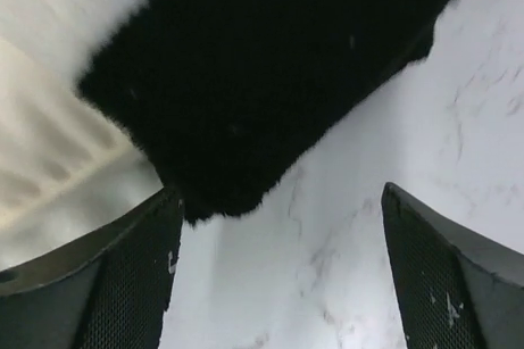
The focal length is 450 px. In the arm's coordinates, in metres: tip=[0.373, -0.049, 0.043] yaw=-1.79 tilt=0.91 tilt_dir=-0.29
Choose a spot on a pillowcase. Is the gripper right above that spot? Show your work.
Pillowcase: at (312, 19)
Where the gripper would land: (274, 187)
Error right in the picture ≈ 0.004 m
Error up in the picture ≈ 0.045 m
Picture right, in the arm's axes = (cos(yaw), sin(yaw)) = (cos(-1.79), sin(-1.79)) = (-0.217, -0.976)
Picture up, in the arm's axes = (-sin(yaw), cos(yaw)) = (0.976, -0.217)
Move = error right * picture right + error up * picture up = 0.004 * (-0.217, -0.976) + 0.045 * (0.976, -0.217) = (0.043, -0.014) m
Target = tip + move = (0.373, -0.049) + (0.043, -0.014) = (0.416, -0.063) m
Distance to move = sqrt(0.043^2 + (-0.014)^2) = 0.045 m
Lined up (within 0.02 m)? 0.045 >= 0.02, so no
